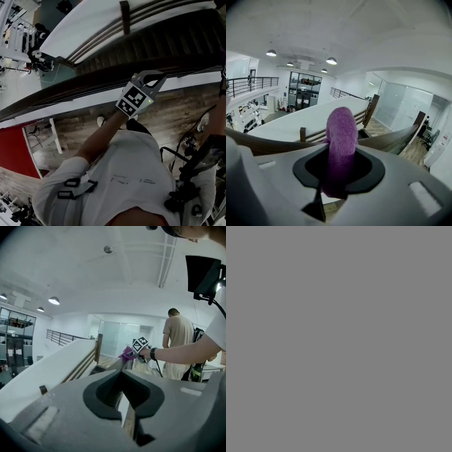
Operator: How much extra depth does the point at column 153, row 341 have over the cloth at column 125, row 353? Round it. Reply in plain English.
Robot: 258 centimeters, approximately.
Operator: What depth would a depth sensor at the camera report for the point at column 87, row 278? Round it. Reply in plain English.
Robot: Maybe 222 centimeters.
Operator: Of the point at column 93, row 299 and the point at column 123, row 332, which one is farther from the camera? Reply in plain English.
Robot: I think the point at column 123, row 332.
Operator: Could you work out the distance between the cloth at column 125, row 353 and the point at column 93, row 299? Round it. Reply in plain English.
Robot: My estimate is 300 centimeters.
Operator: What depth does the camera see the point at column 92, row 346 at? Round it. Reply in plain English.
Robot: Around 234 centimeters.
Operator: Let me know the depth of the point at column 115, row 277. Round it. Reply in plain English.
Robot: 206 centimeters or so.
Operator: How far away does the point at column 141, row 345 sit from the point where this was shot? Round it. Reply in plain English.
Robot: Estimated at 36 centimeters.
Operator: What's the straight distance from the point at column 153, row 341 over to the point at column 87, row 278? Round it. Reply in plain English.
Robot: Just about 438 centimeters.
